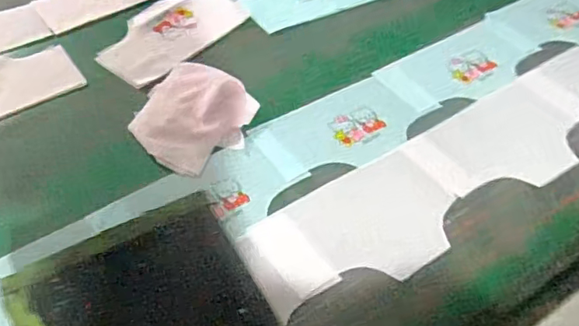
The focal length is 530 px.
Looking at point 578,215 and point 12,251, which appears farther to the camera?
point 578,215

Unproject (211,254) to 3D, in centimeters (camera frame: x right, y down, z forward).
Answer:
(-8.4, 9.7, 55.5)

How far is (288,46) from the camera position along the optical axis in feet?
2.980

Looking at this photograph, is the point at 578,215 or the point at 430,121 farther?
the point at 430,121

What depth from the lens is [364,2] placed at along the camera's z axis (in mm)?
1011

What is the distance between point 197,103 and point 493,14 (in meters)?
0.565

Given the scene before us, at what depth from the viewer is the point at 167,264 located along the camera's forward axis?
540 mm

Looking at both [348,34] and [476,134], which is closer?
[476,134]

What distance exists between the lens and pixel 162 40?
2.902 ft

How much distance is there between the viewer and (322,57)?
2.932ft

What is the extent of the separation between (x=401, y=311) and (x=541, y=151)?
0.345 m

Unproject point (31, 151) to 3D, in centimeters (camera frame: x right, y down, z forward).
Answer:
(-35.9, -1.8, 69.8)

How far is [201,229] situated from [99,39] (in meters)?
0.475

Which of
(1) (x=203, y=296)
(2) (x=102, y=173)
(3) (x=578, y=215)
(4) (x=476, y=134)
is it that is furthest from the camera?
(4) (x=476, y=134)

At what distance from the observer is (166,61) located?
2.779 feet

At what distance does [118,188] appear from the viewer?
0.674 meters

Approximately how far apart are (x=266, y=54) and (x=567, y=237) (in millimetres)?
494

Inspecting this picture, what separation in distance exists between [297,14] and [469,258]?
51.3 cm

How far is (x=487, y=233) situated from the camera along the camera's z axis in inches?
28.10

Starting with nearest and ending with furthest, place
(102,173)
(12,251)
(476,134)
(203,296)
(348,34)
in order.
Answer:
(203,296), (12,251), (102,173), (476,134), (348,34)

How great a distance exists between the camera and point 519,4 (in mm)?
1039

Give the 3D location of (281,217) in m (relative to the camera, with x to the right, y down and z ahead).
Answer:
(-0.013, 0.071, 0.690)

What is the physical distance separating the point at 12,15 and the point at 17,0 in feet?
0.203
